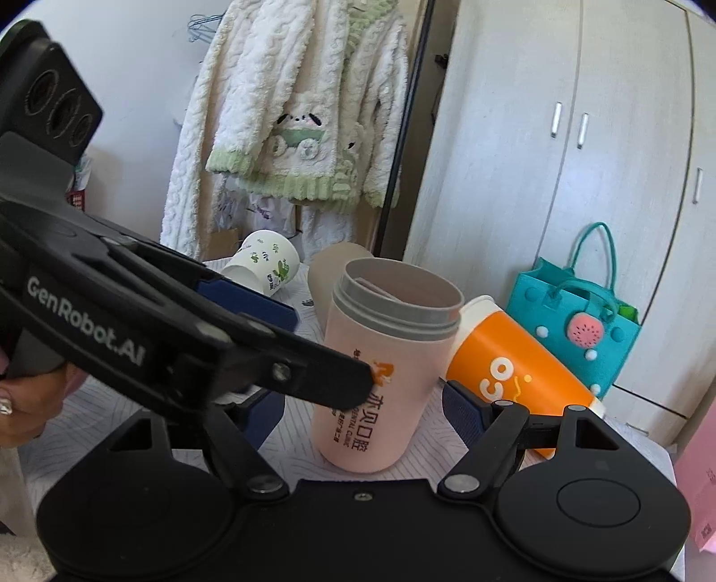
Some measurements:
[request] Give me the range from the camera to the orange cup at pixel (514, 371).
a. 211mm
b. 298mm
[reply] a
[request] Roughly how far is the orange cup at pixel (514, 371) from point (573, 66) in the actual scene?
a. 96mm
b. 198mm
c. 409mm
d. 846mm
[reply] d
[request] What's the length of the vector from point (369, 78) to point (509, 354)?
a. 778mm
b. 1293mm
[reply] a
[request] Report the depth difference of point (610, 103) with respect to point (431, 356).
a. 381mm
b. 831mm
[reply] a
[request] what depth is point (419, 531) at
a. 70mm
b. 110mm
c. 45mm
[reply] c
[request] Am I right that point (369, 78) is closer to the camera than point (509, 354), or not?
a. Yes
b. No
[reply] b
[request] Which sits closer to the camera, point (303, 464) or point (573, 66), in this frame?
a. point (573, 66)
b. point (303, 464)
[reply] b
